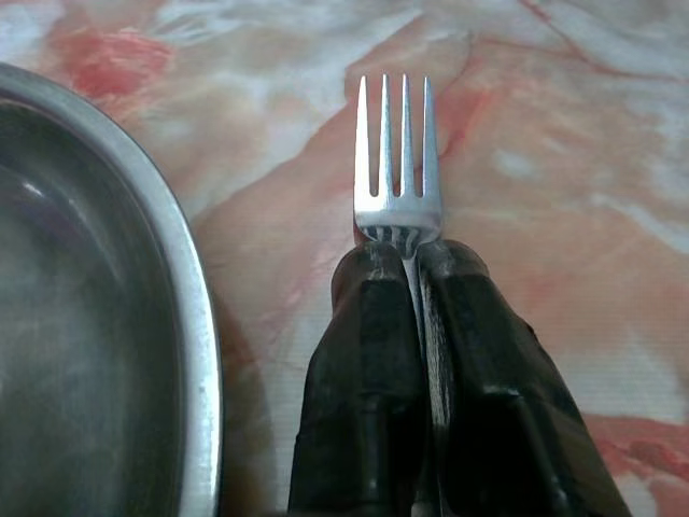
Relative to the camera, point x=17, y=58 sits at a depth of 15.5cm.
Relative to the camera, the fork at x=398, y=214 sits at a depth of 12.4cm.
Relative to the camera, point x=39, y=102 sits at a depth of 9.6cm.
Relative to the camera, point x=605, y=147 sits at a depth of 13.8cm.
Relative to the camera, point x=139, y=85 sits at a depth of 14.9cm.
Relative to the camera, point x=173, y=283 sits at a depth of 7.4cm.
